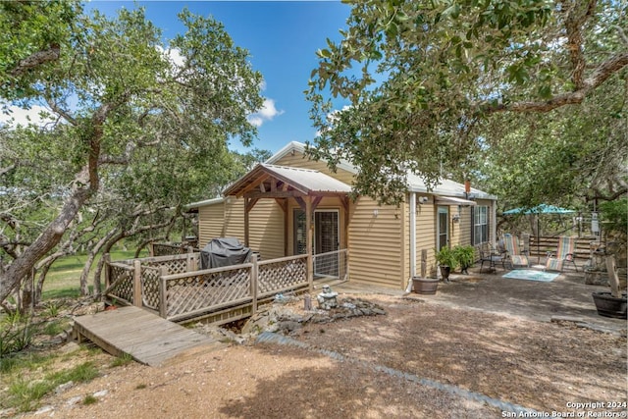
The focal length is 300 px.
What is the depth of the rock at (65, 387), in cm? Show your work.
Endpoints: (54, 391), (74, 383)
Physical span ≈ 23.4 cm
Apparent span = sqrt((74 - 54)^2 + (391 - 383)^2) = 22 px
Distance from the camera = focal length * physical span / apparent span = 300 * 23.4 / 22 = 319.1 cm
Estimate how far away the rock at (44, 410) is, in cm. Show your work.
Endpoints: (34, 413), (53, 413)
Physical span ≈ 18.3 cm
Apparent span = 53 - 34 = 19 px
Distance from the camera = focal length * physical span / apparent span = 300 * 18.3 / 19 = 288.9 cm
